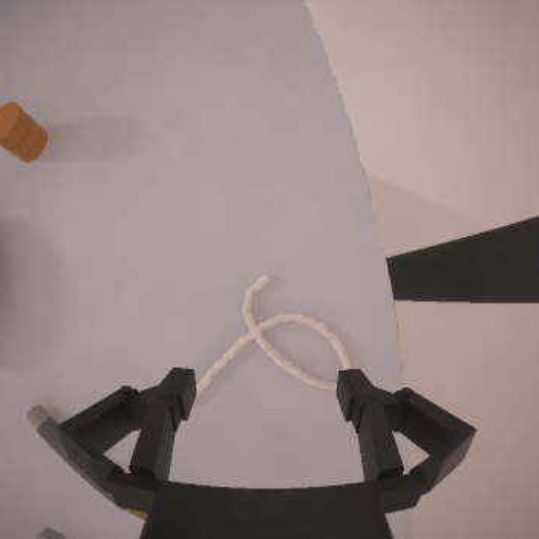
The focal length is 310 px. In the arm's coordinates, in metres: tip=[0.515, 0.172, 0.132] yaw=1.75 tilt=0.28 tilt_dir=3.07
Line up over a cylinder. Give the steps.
Cylinder: pixel (17, 132)
Where the gripper would land: (259, 356)
Error right in the picture ≈ -0.184 m
Error up in the picture ≈ 0.148 m
Picture right, in the arm's axes = (cos(yaw), sin(yaw)) = (cos(1.75), sin(1.75)) = (-0.178, 0.984)
Picture up, in the arm's axes = (-sin(yaw), cos(yaw)) = (-0.984, -0.178)
Move = error right · picture right + error up · picture up = -0.184 · (-0.178, 0.984) + 0.148 · (-0.984, -0.178) = (-0.113, -0.207) m
Goal = tip + move = (0.515, 0.172) + (-0.113, -0.207) = (0.402, -0.035) m
Length of the move = √((-0.113)² + (-0.207)²) = 0.236 m
Lined up before moving (within 0.02 m)? 0.236 ≥ 0.02, so no
